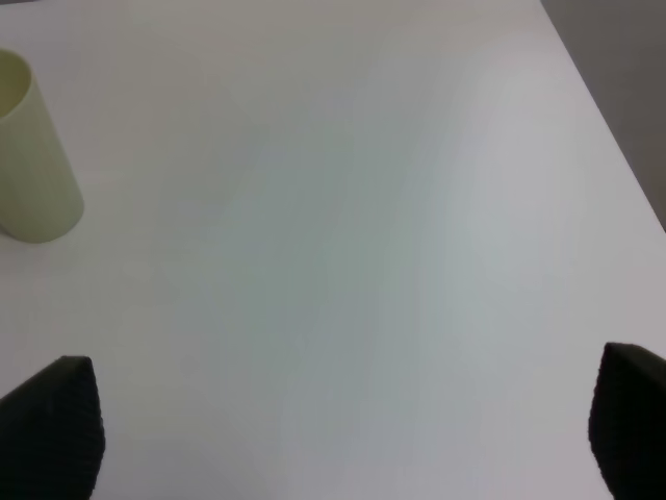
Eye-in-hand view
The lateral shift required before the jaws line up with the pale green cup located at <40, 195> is 18.0 centimeters left.
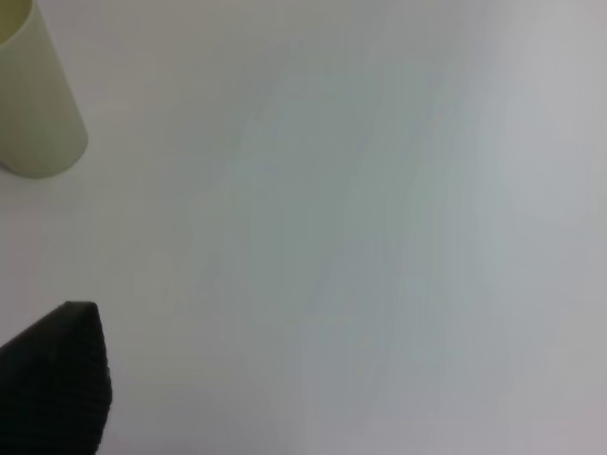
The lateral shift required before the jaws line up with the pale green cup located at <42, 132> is 18.2 centimeters left.
